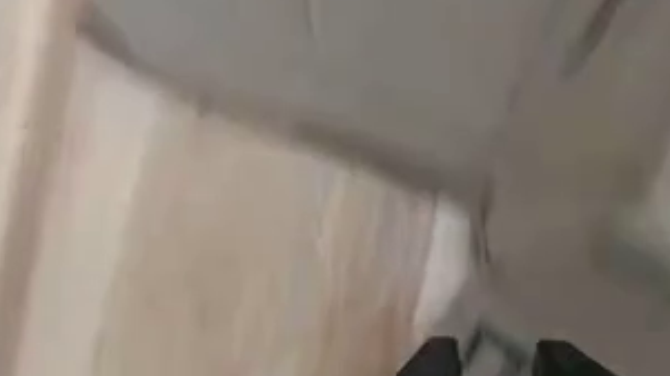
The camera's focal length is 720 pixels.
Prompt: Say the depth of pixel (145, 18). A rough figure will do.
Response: 224 mm.

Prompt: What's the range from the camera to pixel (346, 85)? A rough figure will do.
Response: 216 mm.

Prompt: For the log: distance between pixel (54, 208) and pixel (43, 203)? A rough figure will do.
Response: 3 mm.

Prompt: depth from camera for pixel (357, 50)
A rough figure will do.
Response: 217 mm.

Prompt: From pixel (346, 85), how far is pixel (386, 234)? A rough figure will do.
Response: 45 mm.

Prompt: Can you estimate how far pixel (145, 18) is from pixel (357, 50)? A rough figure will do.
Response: 62 mm.

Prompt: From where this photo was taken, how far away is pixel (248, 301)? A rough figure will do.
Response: 212 mm.

